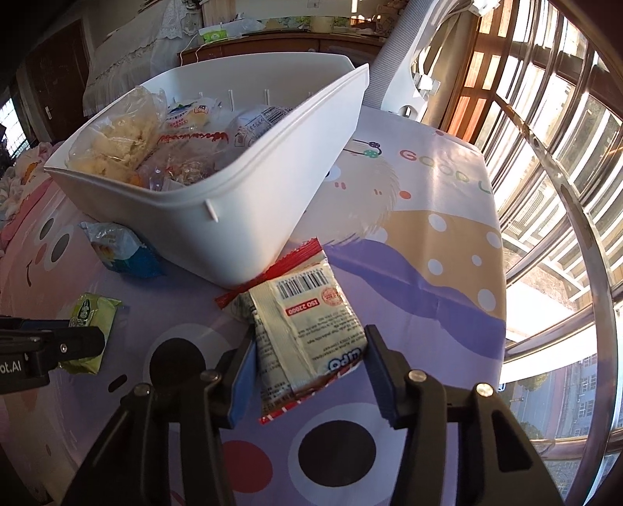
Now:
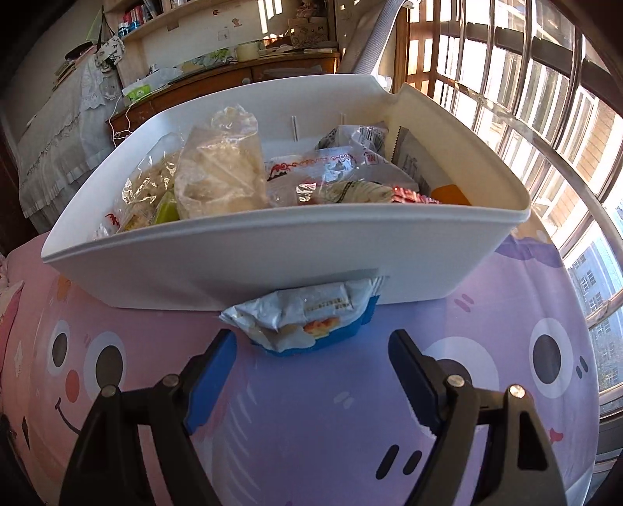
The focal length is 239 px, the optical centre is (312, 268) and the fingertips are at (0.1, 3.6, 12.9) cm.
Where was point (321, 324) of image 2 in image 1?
[105, 249]
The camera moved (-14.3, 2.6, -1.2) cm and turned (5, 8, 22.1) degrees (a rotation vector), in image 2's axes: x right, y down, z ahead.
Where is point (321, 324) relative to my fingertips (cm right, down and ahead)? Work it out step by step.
Same point in image 1: (105, 249)
Lens distortion: too large to triangulate
Depth by eye ≈ 10.1 cm
Right of the camera = (x - centre x) × depth / focal length = (321 - 312) × 10.1 / 239 = 0.4 cm
Down from the camera = (y - centre y) × depth / focal length = (324 - 268) × 10.1 / 239 = 2.4 cm
From the fingertips = (right, down, depth) - fingertips = (0.4, 2.4, 10.1) - (0.1, 3.6, 12.9) = (0.3, -1.2, -2.8) cm
If I closed now, would that point be between the fingertips? no
